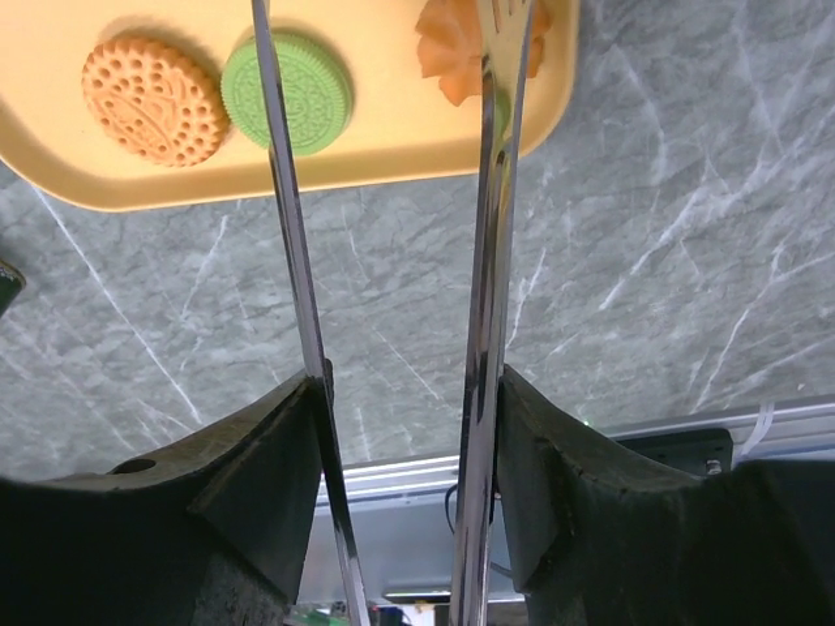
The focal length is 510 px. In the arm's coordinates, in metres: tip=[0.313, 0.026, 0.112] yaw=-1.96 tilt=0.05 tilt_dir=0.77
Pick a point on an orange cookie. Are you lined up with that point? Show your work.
Orange cookie: pixel (149, 97)
Going straight down, the gripper lands at: (428, 172)
Error right in the picture ≈ -0.097 m
Error up in the picture ≈ 0.039 m
Picture right, in the arm's axes = (cos(yaw), sin(yaw)) = (cos(-1.96), sin(-1.96)) = (-0.379, -0.925)
Picture up, in the arm's axes = (-sin(yaw), cos(yaw)) = (0.925, -0.379)
Move = error right · picture right + error up · picture up = -0.097 · (-0.379, -0.925) + 0.039 · (0.925, -0.379) = (0.073, 0.075) m
Target = tip + move = (0.313, 0.026) + (0.073, 0.075) = (0.386, 0.101) m
Distance to move = √(0.073² + 0.075²) = 0.105 m
Lined up (within 0.02 m)? 0.105 ≥ 0.02, so no
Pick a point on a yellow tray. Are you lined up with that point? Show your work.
Yellow tray: pixel (407, 133)
Going straight down, the gripper lands at: (428, 172)
Error right in the picture ≈ -0.007 m
Error up in the picture ≈ 0.020 m
Picture right, in the arm's axes = (cos(yaw), sin(yaw)) = (cos(-1.96), sin(-1.96)) = (-0.379, -0.925)
Picture up, in the arm's axes = (-sin(yaw), cos(yaw)) = (0.925, -0.379)
Move = error right · picture right + error up · picture up = -0.007 · (-0.379, -0.925) + 0.020 · (0.925, -0.379) = (0.021, -0.001) m
Target = tip + move = (0.313, 0.026) + (0.021, -0.001) = (0.334, 0.025) m
Distance to move = √(0.021² + (-0.001)²) = 0.021 m
Lined up (within 0.02 m)? 0.021 ≥ 0.02, so no
